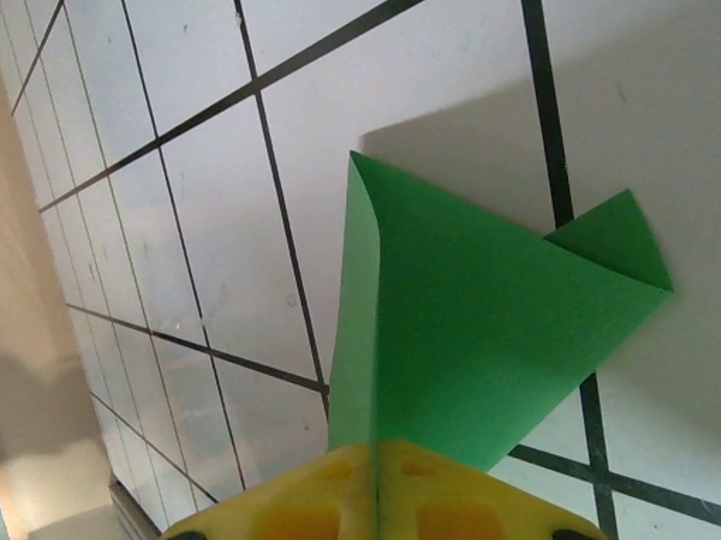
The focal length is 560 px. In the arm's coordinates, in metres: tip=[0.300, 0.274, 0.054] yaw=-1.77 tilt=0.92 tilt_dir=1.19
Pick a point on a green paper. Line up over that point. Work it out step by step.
Green paper: at (474, 320)
Where the gripper would land: (489, 411)
Gap right in the picture ≈ -0.005 m
Gap up in the picture ≈ 0.017 m
Picture right, in the arm's axes = (cos(yaw), sin(yaw)) = (cos(-1.77), sin(-1.77)) = (-0.198, -0.980)
Picture up, in the arm's axes = (-sin(yaw), cos(yaw)) = (0.980, -0.198)
Move = gap right × picture right + gap up × picture up = -0.005 × (-0.198, -0.980) + 0.017 × (0.980, -0.198) = (0.018, 0.002) m
New position = tip + move = (0.300, 0.274) + (0.018, 0.002) = (0.318, 0.276) m
Distance to move = √(0.018² + 0.002²) = 0.018 m
Lined up to begin with (within 0.02 m)? 0.018 < 0.02, so yes
